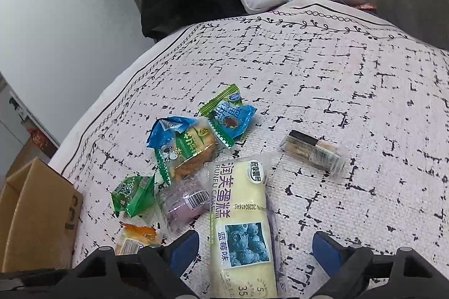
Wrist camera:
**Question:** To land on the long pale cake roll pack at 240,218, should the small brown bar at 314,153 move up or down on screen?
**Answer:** Down.

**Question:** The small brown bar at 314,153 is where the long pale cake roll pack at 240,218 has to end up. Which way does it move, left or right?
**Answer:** Right.

